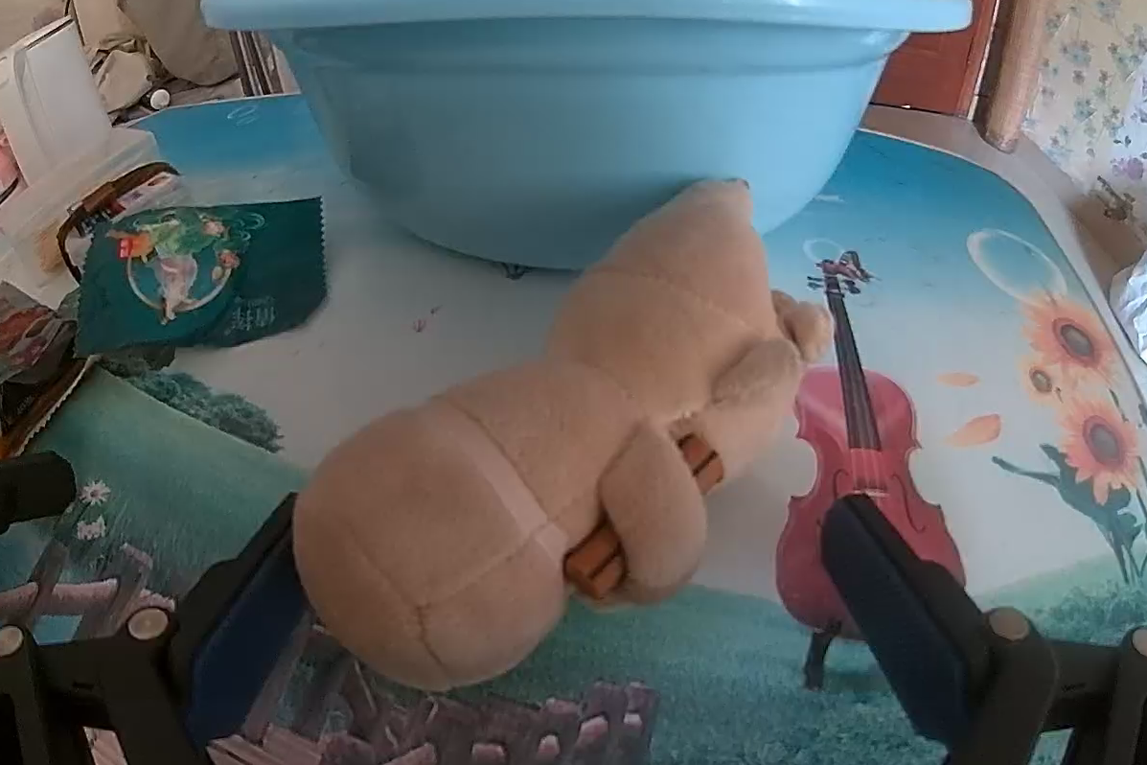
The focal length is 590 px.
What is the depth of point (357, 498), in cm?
7.2
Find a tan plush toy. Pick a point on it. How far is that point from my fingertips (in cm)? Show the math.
Where the fingertips would meet: at (581, 489), depth ≈ 12.9 cm
Tan plush toy: at (448, 534), depth ≈ 7.1 cm
Forward = object depth − fingertip depth = 7.1 − 12.9 = -5.8 cm
Right of the fingertips ≈ -1.7 cm
Down from the fingertips ≈ -1.0 cm
Distance = √(forward² + right² + down²) = √((-5.8)² + (-1.7)² + (-1.0)²) = 6.1 cm
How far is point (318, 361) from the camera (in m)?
0.150
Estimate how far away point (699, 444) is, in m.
0.091
